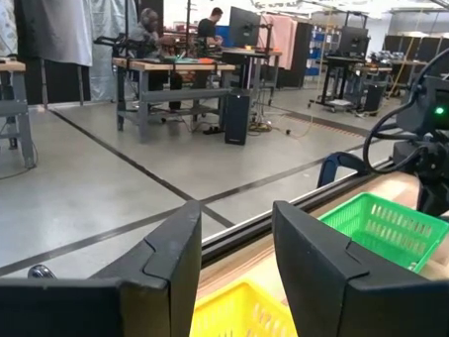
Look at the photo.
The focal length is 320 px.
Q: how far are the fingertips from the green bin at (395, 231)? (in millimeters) About 411mm
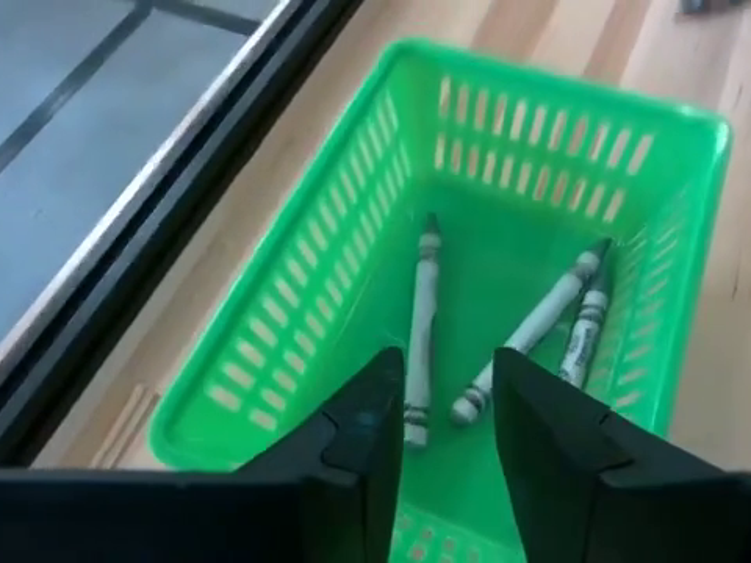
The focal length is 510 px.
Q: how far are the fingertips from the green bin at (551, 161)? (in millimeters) About 106mm
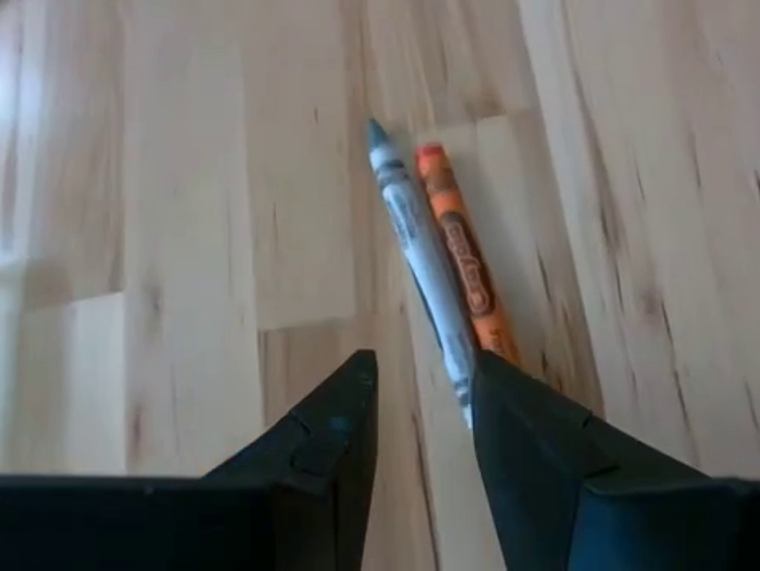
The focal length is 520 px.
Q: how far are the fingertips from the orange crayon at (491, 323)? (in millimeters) About 26mm
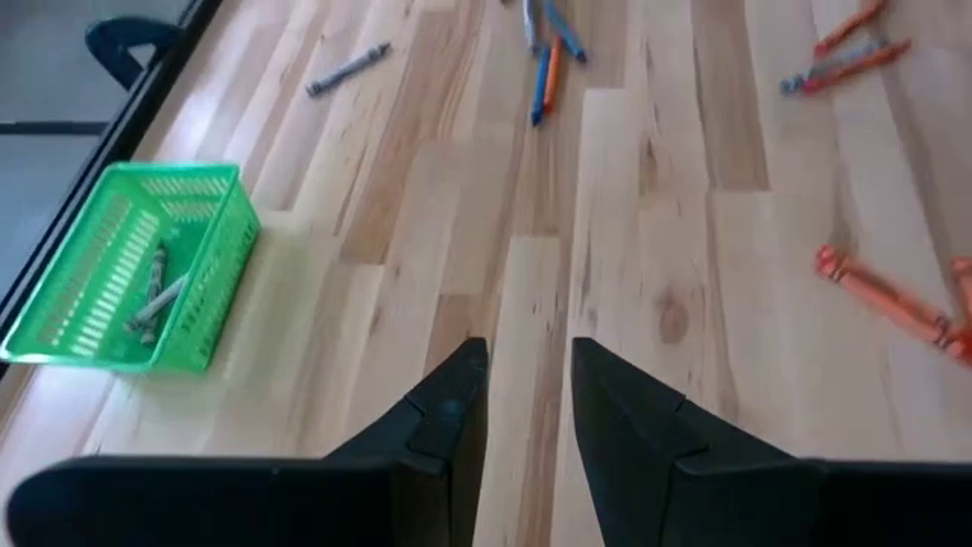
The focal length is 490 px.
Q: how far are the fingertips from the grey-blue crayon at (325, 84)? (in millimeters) About 427mm
